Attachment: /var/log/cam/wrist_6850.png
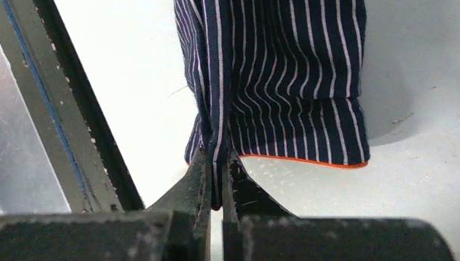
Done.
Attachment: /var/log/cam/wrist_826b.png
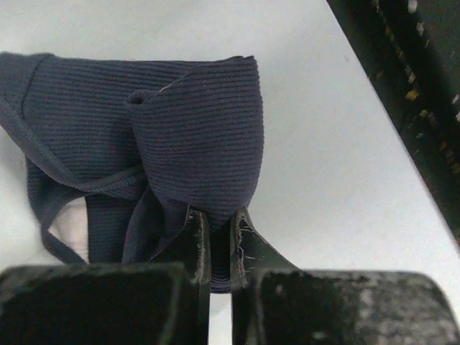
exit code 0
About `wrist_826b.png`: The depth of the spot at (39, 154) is 12.6 centimeters.
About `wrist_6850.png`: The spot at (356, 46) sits 14.4 centimeters from the camera.
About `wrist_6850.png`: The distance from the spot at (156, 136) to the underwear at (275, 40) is 13.6 centimeters.
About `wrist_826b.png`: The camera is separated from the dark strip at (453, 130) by 18.0 centimeters.
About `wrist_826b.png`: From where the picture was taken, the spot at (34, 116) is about 12.5 centimeters away.
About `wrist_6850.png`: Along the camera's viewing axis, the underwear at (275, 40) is 16.1 centimeters out.
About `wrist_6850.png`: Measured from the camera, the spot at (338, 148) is 15.2 centimeters away.
